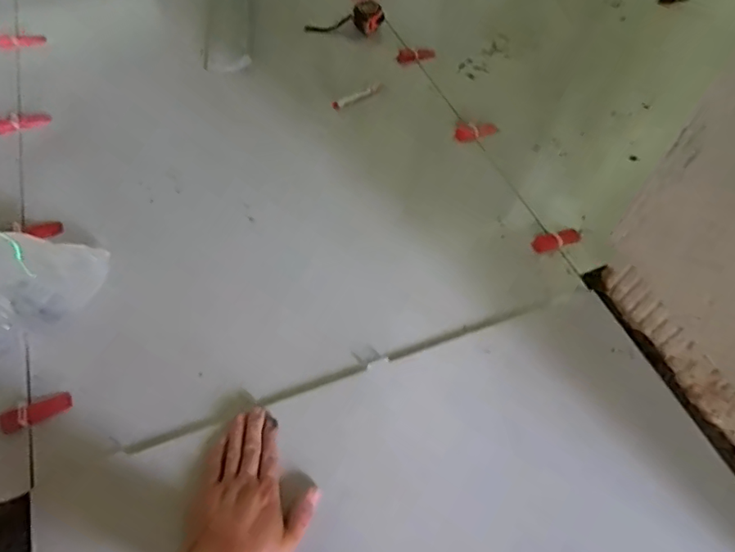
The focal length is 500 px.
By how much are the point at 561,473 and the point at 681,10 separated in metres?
1.227

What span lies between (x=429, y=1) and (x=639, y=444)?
5.669ft

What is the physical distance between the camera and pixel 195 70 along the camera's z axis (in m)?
0.933

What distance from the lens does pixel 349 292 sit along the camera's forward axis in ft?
2.804

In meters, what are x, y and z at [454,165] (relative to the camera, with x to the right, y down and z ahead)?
(0.157, -0.199, 0.897)

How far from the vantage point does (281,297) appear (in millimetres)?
820

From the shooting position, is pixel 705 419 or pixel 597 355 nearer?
pixel 705 419

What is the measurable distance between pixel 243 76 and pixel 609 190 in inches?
27.70

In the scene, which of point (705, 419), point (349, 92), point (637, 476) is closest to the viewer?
point (705, 419)

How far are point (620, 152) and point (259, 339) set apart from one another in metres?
0.741

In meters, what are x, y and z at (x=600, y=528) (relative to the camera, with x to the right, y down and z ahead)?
(0.321, 0.347, 0.699)

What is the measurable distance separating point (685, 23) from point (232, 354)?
135.9cm

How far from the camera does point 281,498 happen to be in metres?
0.529

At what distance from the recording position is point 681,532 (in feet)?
2.161

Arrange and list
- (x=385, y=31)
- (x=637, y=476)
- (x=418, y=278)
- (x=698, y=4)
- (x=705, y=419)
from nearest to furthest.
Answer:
(x=705, y=419) < (x=637, y=476) < (x=418, y=278) < (x=385, y=31) < (x=698, y=4)

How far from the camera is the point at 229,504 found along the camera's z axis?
0.524 m

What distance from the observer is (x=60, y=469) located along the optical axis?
0.645 meters

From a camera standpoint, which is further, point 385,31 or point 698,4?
point 698,4

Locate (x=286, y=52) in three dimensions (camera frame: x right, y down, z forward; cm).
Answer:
(-16.9, -46.5, 102.9)

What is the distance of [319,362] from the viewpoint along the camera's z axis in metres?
0.813

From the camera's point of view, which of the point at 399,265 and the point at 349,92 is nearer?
the point at 399,265

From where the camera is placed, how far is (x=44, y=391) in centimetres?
62.1

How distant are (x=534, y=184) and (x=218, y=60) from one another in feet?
2.117
